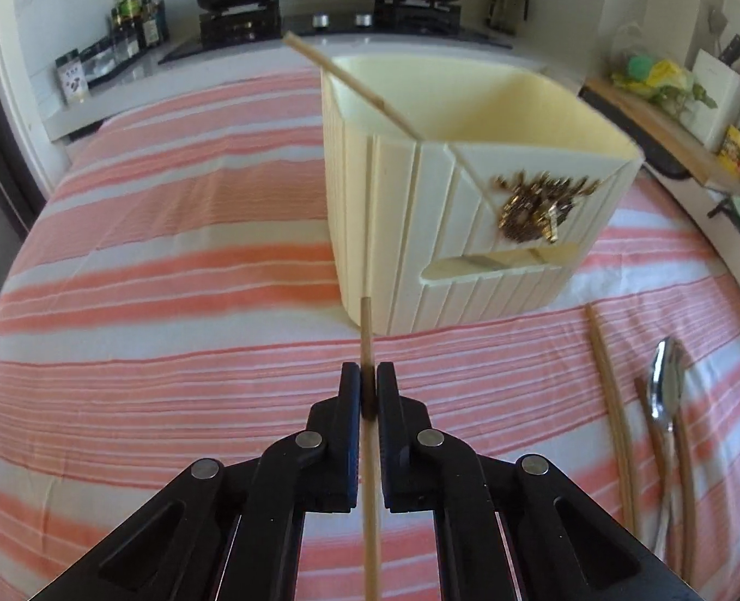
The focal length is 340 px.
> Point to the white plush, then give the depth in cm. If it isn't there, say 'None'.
None
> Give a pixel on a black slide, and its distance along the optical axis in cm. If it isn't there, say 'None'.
None
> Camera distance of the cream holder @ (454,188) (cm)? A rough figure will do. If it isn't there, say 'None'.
Approximately 11 cm
